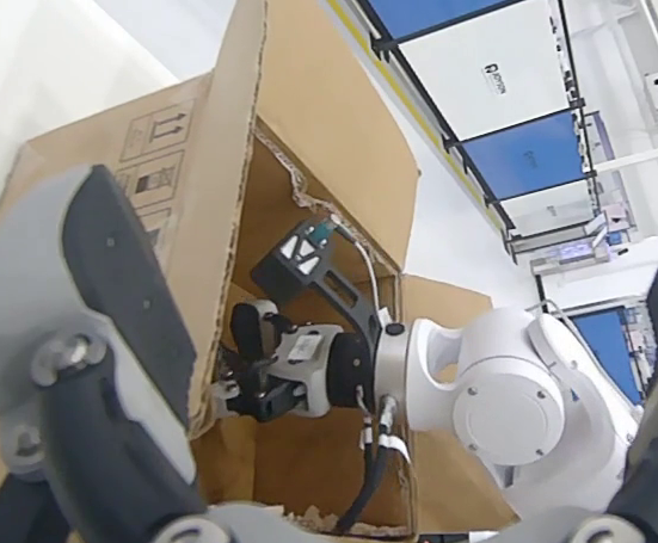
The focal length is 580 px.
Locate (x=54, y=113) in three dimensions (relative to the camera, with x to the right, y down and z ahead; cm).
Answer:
(-20.5, -11.8, 43.7)

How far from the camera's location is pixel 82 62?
467 millimetres

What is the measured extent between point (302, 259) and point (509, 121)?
4113 mm

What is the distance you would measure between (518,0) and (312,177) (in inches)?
121.75

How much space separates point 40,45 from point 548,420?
0.452 metres

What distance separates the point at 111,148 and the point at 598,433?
0.360 metres

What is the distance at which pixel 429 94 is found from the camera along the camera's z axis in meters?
3.767

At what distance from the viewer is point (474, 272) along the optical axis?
4.426m

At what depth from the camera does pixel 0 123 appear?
39.7cm

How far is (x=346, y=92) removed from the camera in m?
0.458

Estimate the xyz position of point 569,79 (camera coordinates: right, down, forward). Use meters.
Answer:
(1.635, -1.299, 3.602)

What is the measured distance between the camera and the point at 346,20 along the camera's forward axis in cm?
291.9

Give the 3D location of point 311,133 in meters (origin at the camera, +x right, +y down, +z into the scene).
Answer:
(-0.013, -0.102, 0.417)

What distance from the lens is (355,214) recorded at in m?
0.480

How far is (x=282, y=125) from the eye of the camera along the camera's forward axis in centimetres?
38.6

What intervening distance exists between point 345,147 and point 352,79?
62 mm

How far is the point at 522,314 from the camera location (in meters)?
0.416

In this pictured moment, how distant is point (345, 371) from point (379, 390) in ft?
0.100
